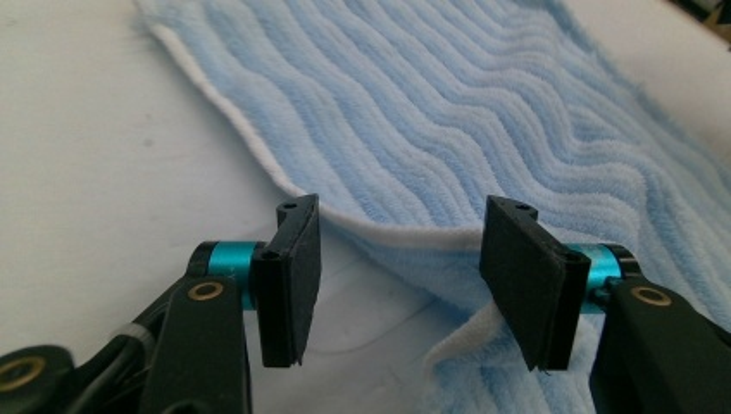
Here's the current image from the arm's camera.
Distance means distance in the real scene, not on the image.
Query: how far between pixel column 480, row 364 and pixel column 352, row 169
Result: 7.5 centimetres
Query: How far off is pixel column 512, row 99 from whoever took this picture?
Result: 19.4 centimetres or so.
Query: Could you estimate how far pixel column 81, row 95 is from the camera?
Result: 12.9 centimetres.
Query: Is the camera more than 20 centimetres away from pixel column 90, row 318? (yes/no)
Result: No.
